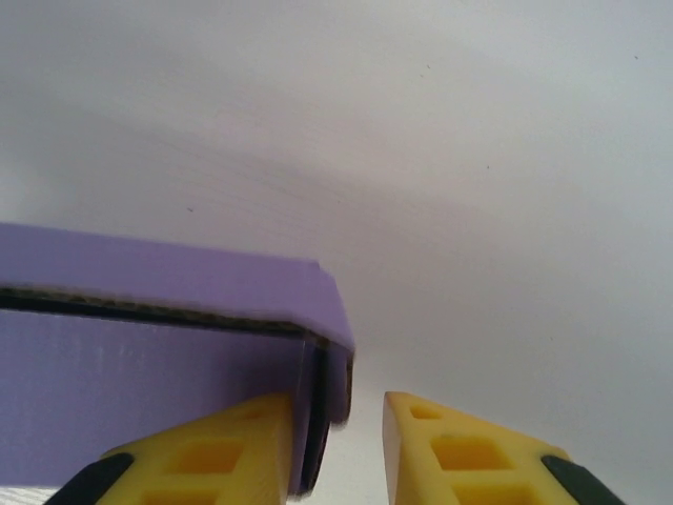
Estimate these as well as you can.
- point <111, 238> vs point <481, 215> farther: Point <481, 215>.
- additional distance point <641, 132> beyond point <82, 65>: 5.3 cm.
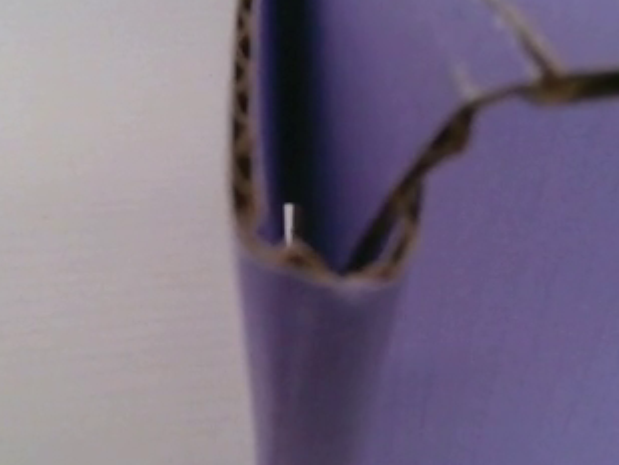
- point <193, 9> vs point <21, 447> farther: Point <193, 9>.
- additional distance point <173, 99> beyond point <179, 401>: 3.6 cm.
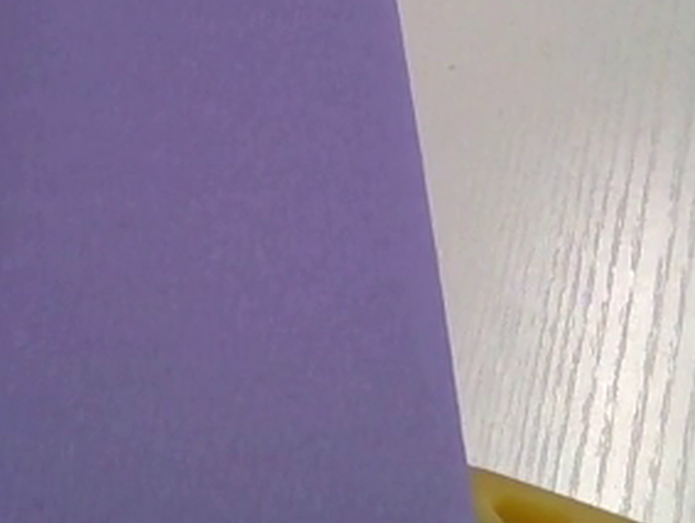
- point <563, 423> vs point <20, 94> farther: Point <563, 423>.
